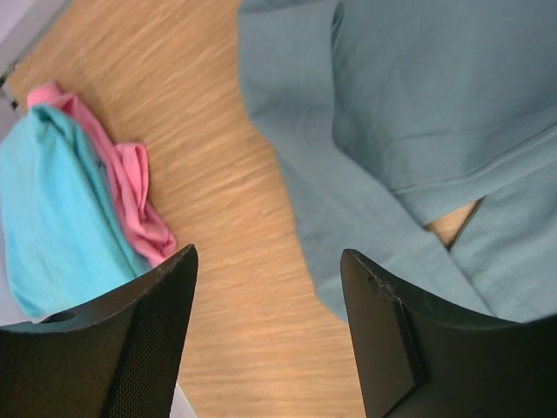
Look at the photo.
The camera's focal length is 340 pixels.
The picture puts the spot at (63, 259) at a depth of 34.0 centimetres.
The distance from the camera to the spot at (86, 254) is 32.5 centimetres.
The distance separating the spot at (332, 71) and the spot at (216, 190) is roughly 15.1 centimetres.
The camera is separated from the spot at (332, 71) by 22.3 centimetres.
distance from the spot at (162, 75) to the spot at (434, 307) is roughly 29.5 centimetres
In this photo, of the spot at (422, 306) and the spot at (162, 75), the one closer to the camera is the spot at (422, 306).
